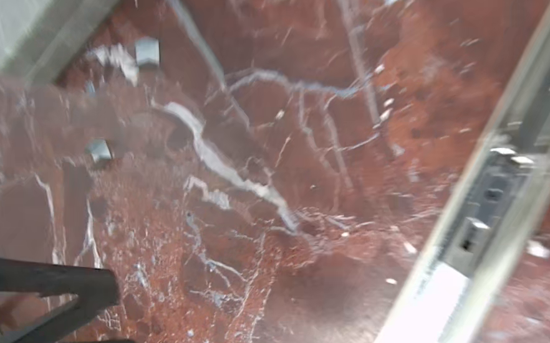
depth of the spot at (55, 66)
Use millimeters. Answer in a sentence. The spot at (55, 66) lies at roughly 333 millimeters from the camera.
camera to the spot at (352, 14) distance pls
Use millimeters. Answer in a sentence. The distance between the lens and the spot at (352, 14) is 203 millimeters.
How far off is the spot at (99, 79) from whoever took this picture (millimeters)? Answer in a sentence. The spot at (99, 79) has a depth from the camera of 318 millimeters.
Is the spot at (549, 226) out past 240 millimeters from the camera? no
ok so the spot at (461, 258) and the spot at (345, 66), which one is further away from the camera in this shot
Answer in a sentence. Of the spot at (461, 258) and the spot at (345, 66), the more remote from the camera is the spot at (345, 66).
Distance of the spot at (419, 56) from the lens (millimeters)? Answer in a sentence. The camera sees the spot at (419, 56) at a depth of 181 millimeters.
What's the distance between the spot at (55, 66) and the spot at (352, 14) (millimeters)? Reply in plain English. Straight-line distance, the spot at (55, 66) to the spot at (352, 14): 222 millimeters.
